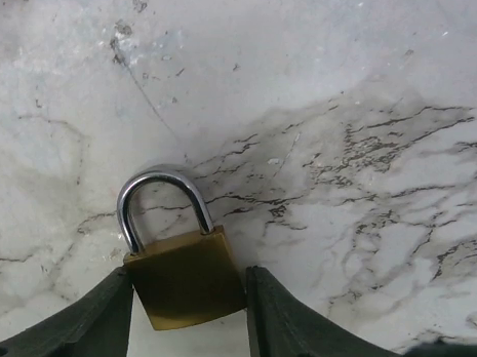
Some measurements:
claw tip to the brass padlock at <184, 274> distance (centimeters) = 0.8
